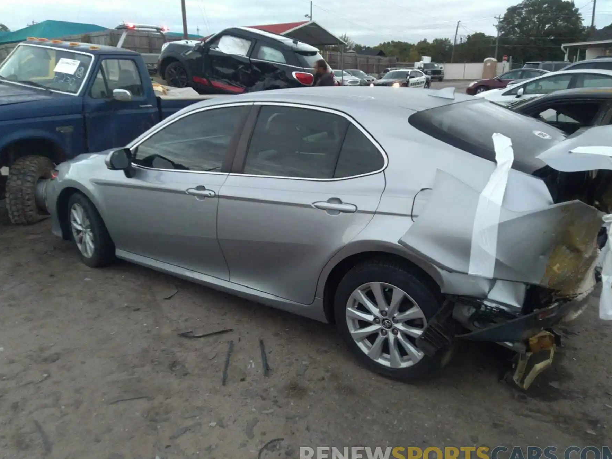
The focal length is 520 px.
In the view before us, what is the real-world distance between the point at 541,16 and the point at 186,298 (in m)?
88.3

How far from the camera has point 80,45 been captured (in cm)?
694

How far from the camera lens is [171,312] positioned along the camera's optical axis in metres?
4.11

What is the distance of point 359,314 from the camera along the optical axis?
10.4 ft

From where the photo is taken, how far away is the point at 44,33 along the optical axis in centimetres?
2856

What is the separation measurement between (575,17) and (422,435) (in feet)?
294

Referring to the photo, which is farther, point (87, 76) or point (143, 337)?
point (87, 76)

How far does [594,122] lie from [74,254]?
18.2ft

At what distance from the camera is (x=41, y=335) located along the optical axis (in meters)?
3.78

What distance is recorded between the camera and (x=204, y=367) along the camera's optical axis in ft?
11.1

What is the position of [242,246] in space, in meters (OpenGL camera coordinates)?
(-0.44, -0.12, -3.63)

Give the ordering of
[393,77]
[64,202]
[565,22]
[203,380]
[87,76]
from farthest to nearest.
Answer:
[565,22] > [393,77] > [87,76] > [64,202] > [203,380]

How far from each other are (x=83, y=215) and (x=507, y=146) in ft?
12.2

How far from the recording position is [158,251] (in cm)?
429

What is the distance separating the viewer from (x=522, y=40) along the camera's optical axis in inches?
2996

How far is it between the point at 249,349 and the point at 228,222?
0.89 metres

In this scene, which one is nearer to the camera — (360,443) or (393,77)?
(360,443)

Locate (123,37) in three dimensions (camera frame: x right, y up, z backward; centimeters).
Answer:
(-528, 556, -1527)

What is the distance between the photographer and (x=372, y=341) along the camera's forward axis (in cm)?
323

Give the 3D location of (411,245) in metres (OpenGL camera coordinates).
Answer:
(0.54, -0.08, -2.68)

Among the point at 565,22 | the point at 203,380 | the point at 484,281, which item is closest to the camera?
the point at 484,281

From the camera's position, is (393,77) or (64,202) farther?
(393,77)

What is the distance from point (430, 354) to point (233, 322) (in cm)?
165
